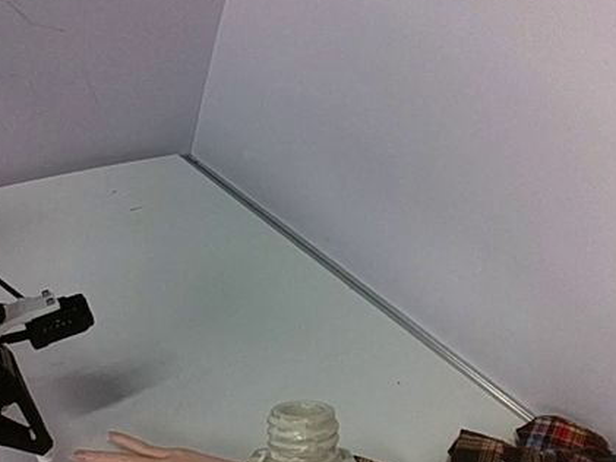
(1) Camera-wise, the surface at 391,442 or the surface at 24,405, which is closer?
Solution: The surface at 24,405.
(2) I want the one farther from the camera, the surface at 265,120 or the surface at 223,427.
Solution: The surface at 265,120.
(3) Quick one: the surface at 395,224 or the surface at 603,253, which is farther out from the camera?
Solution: The surface at 395,224.
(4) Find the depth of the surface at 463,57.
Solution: 636 mm.
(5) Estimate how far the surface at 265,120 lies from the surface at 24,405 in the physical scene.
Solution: 676 mm.
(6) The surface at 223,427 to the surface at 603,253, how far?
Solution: 501 mm.
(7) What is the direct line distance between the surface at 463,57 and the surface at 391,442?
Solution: 500 mm.
